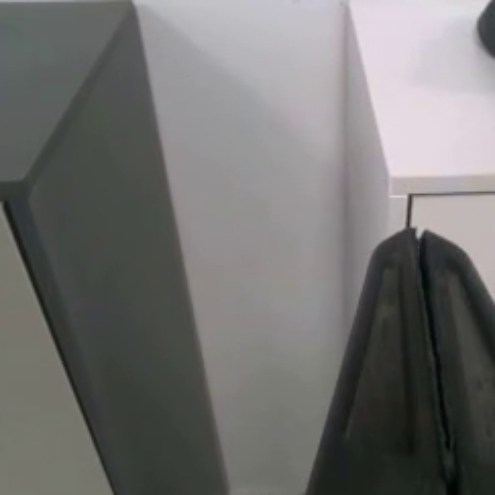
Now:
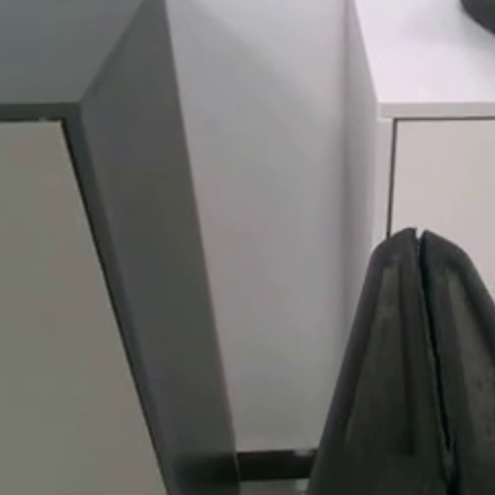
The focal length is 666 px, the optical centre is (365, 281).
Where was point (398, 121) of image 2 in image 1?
[413, 196]
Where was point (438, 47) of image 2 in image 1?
[457, 96]
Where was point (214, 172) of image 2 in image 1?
[201, 214]
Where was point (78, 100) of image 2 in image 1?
[24, 178]
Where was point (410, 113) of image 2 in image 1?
[427, 188]
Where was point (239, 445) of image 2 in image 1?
[233, 492]
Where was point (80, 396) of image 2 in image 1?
[46, 492]
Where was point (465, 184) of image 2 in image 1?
[492, 264]
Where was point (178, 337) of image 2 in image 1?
[161, 405]
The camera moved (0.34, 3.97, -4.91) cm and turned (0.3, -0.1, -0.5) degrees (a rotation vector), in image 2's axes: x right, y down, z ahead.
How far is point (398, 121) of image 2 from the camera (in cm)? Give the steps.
In image 1: (413, 196)
Lens distortion: small
With the camera's turn undone = (413, 196) rotated by (-0.3, 0.1, 0.5) degrees = (415, 200)
Disparity in y = 200 - 121 = 79 px
Pixels from centre = 200 - 281 = -81 px
Depth = (focal length * move down - pixels from centre * move ahead) / disparity = (666 * 3.97 - (-81) * (-4.91)) / 79 = (2644.02 - 397.71) / 79 = 2246.31 / 79 = 28.4 cm
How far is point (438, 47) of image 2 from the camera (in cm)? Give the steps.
In image 1: (457, 96)
Lens distortion: small
With the camera's turn undone = (457, 96) rotated by (-0.3, 0.1, 0.5) degrees = (460, 101)
Disparity in y = 101 - 47 = 54 px
Pixels from centre = 101 - 281 = -180 px
Depth = (focal length * move down - pixels from centre * move ahead) / disparity = (666 * 3.97 - (-180) * (-4.91)) / 54 = (2644.02 - 883.8) / 54 = 1760.22 / 54 = 32.6 cm
